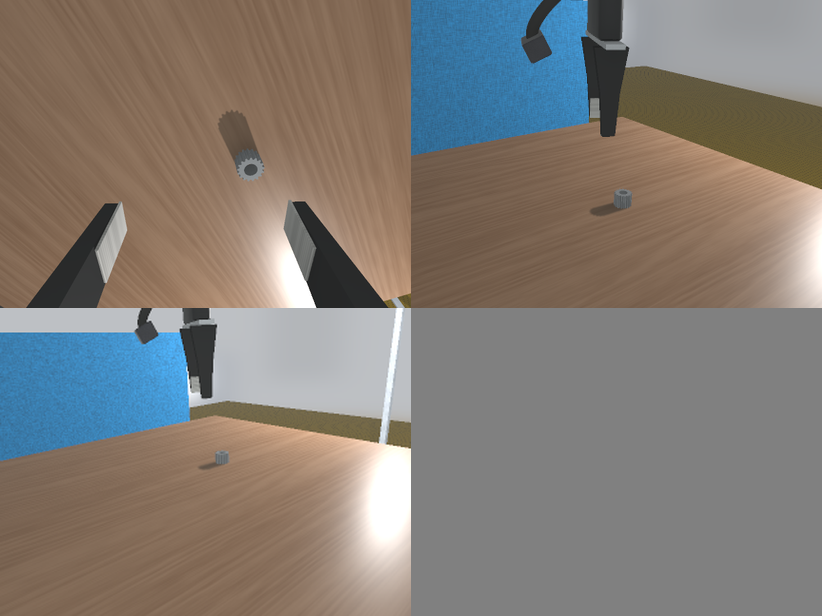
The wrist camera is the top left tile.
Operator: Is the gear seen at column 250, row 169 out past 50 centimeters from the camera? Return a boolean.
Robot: False
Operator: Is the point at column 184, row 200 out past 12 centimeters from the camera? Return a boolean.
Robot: True
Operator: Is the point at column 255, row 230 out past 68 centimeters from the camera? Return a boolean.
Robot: False
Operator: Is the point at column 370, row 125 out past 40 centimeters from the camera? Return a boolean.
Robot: False
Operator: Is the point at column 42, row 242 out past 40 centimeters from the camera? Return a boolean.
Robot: False
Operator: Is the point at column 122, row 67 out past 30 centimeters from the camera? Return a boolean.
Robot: False
